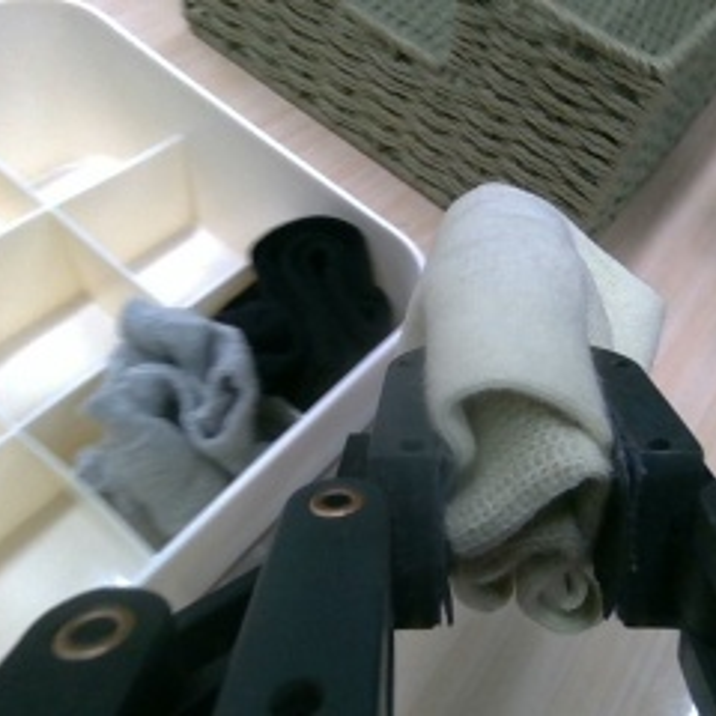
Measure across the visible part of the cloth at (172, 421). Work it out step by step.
True size ~ 6.2 cm
Edges: (131, 524), (212, 322)
Size in the image = sqrt((212 - 131)**2 + (524 - 322)**2) = 218 px
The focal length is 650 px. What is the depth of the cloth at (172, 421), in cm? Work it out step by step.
Distance from the camera = focal length * true size / size in the image = 650 * 6.2 / 218 = 18.5 cm
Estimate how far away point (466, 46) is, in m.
0.261
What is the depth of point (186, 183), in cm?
26.9
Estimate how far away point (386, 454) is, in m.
0.076
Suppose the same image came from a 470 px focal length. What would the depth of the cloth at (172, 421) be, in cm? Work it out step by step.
Distance from the camera = focal length * true size / size in the image = 470 * 6.2 / 218 = 13.4 cm
